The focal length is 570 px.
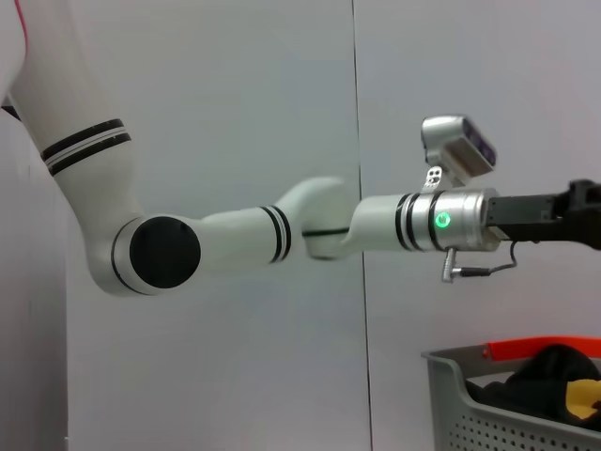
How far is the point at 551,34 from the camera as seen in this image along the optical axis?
2.767 feet

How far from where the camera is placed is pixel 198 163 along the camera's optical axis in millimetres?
791

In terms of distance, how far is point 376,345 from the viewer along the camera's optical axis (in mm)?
784

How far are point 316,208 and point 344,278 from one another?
21.2cm

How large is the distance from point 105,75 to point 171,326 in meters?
0.354

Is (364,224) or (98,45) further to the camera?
(98,45)

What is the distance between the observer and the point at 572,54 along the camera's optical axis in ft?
2.762

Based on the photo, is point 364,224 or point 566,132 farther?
point 566,132

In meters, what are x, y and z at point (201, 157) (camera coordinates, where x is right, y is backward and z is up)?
(-0.147, -0.793, 0.097)

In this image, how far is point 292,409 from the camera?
76.8 centimetres

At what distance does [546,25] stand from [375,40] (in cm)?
25.5

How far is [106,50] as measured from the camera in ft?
2.589

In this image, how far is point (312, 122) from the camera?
0.813 metres

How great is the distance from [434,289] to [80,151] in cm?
51.1

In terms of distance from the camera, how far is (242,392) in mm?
765

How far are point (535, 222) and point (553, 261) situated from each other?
0.378 meters

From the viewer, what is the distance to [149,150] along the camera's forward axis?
30.86 inches

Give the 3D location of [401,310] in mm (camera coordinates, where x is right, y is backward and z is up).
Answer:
(131, -790, -116)

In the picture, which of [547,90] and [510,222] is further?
[547,90]

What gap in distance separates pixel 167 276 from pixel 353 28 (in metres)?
0.516

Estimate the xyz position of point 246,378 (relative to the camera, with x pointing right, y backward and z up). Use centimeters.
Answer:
(-8.1, -76.7, -20.4)
